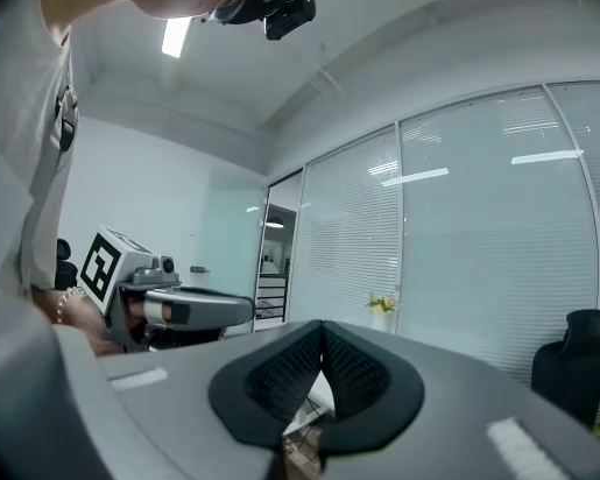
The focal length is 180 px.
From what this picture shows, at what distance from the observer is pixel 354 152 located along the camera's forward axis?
1432 mm

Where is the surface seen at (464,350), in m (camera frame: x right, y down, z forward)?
(0.809, 0.575, 0.580)

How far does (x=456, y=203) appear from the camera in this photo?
73.6 cm

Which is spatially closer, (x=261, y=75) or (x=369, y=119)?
(x=369, y=119)

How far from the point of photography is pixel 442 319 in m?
0.712

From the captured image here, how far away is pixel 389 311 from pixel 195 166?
9.006ft

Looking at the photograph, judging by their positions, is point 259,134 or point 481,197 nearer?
point 481,197

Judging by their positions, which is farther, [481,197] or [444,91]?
[444,91]

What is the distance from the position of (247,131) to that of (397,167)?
2.566m

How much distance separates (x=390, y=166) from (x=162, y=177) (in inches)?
102.48

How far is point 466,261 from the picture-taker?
662mm

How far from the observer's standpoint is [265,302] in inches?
117.23

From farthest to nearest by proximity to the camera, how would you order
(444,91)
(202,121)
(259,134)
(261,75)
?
(259,134) → (202,121) → (261,75) → (444,91)

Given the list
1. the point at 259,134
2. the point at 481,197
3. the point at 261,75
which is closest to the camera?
the point at 481,197

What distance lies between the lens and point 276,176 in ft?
8.296

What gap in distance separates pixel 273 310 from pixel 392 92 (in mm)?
3443

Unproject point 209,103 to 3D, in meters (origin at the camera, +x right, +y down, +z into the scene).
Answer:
(-1.511, -2.149, 2.250)

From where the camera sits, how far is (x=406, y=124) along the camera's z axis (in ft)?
3.391

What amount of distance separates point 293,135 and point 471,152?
7.615 feet

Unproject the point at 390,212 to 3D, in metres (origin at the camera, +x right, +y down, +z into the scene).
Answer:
(0.605, -0.183, 1.070)

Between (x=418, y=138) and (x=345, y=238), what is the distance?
92.9 centimetres

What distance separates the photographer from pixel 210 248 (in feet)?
7.420

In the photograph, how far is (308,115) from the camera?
2178 mm
